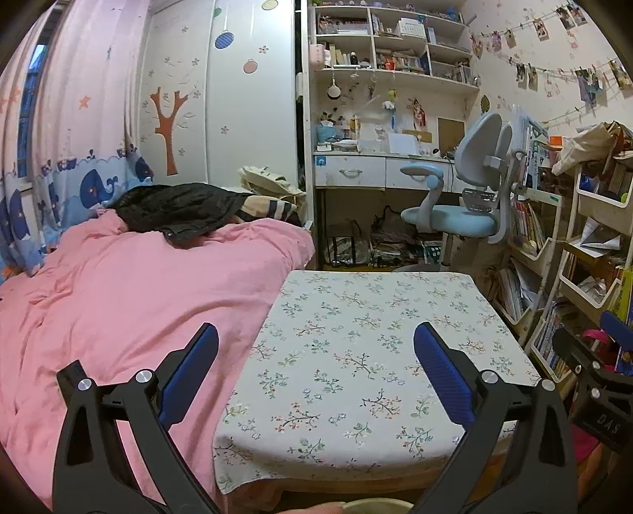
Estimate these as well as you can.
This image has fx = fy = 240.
Query: Is it the case that the surface at x=262, y=399 is closer to the camera than the surface at x=362, y=191? Yes or no?
Result: Yes.
Query: Is it the case that the surface at x=311, y=322 is closer to the camera than the surface at x=488, y=265? Yes or no?
Result: Yes.
Query: Is it the case that the surface at x=491, y=336 is closer to the camera than the surface at x=247, y=225? Yes or no?
Result: Yes.
Query: How far are the surface at x=491, y=336 and the surface at x=362, y=191 from each other?
Result: 1634 mm.
Query: the camera and the surface at x=318, y=160 more than 3000 mm apart? Yes or no?
Result: No.
Query: Give me the direct distance from the surface at x=311, y=322 to the surface at x=262, y=399.
Result: 201 mm.
